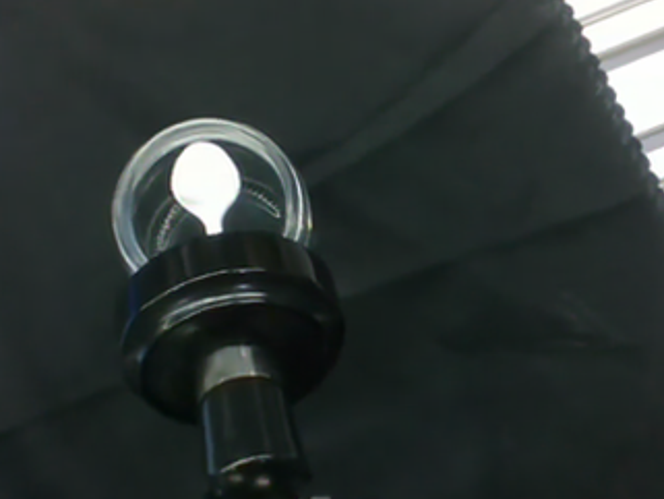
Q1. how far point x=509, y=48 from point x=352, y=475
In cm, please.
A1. approx. 19.3 cm

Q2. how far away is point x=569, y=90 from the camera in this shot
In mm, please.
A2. approx. 405 mm

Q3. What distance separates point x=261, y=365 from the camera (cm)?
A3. approx. 22.1 cm

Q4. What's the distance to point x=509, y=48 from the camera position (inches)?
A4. approx. 16.0 in

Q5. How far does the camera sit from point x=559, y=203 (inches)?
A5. approx. 15.6 in

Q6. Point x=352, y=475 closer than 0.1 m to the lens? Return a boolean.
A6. false

